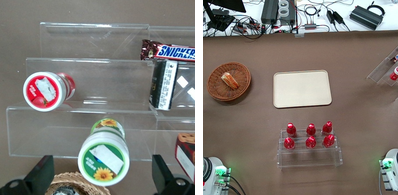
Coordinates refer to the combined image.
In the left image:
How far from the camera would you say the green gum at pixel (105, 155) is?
approx. 174 millimetres

